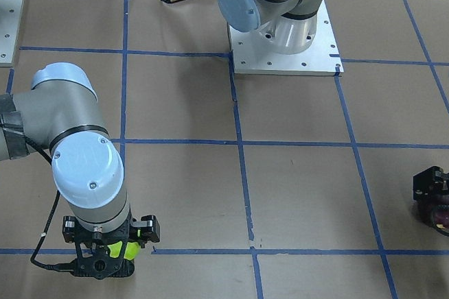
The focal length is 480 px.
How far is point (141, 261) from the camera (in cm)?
83.6
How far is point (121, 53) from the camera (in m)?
1.090
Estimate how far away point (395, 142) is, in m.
0.999
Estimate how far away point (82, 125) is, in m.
0.562
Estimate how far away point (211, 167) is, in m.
0.949
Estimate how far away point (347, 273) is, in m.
0.858
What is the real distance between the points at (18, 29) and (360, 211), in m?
0.836
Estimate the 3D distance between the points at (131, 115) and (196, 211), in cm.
25.2
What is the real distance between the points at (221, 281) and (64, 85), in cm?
44.5
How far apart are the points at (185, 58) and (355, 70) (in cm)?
39.1
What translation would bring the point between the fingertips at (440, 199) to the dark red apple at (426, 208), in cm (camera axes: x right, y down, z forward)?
-2.5, 1.8, 0.3
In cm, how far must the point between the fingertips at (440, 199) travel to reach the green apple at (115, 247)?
61.9
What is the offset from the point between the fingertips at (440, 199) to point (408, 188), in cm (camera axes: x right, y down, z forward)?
-2.1, -1.8, 7.1
